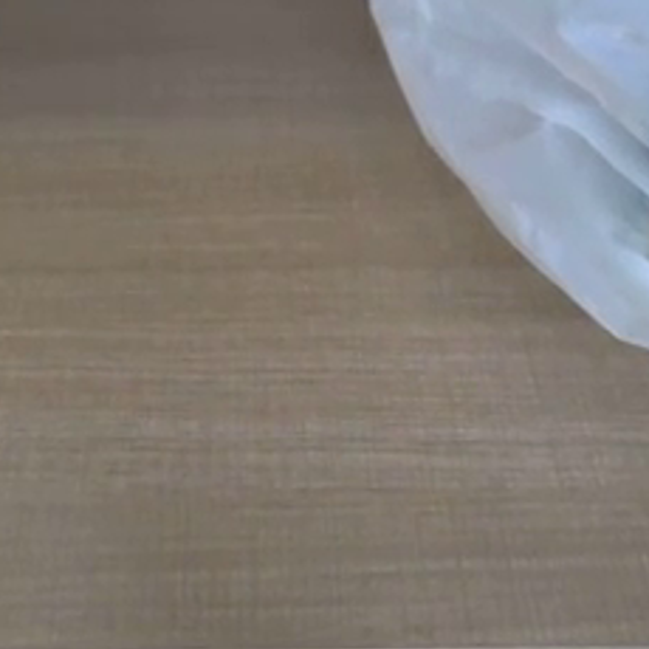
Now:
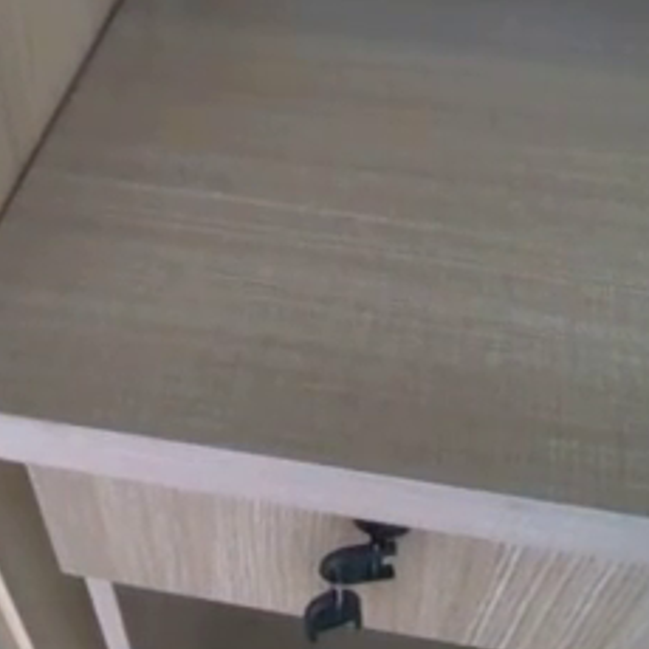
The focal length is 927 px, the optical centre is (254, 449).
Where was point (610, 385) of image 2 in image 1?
[245, 493]
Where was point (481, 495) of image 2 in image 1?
out of view
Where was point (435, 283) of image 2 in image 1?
[58, 401]
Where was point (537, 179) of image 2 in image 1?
[176, 257]
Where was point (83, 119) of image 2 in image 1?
out of view
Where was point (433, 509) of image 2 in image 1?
out of view
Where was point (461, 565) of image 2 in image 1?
out of view
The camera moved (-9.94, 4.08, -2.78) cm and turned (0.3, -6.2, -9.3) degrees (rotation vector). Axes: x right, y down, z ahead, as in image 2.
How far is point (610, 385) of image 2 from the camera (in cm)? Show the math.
In image 1: (245, 493)
Lens distortion: small
With the camera's turn undone = (245, 493) rotated by (-0.3, 6.2, 9.3) degrees = (338, 504)
Parallax in x = 338 - 610 = -272 px
Pixels from centre = 338 - 254 = 84 px
Depth = (focal length * move right - pixels from centre * move ahead) / parallax = (927 * (-9.94) - 84 * (-2.78)) / (-272) = (-9214.38 - (-233.52)) / (-272) = -8980.86 / (-272) = 33.0 cm
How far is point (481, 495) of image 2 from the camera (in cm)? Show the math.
In image 1: out of view, so can't triangulate
Depth by eye ≈ 30.2 cm
